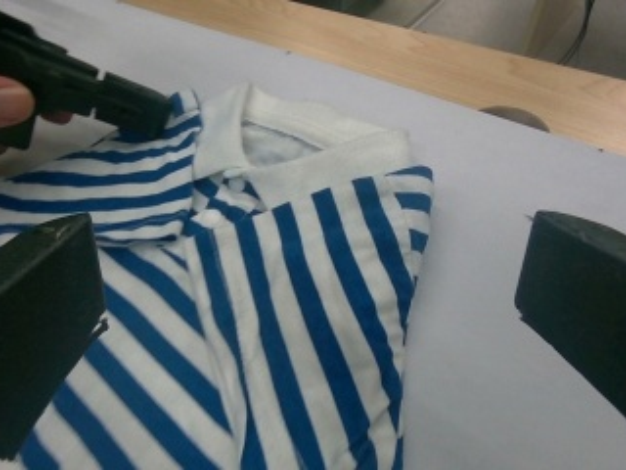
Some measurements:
Looking through the camera, the surface at [233, 106] is about 9.4 inches away.
Measured point to point, the surface at [233, 106] and the surface at [206, 192] are 2.2 inches apart.
The distance of the surface at [274, 423] from the surface at [157, 245] is about 3.9 inches.
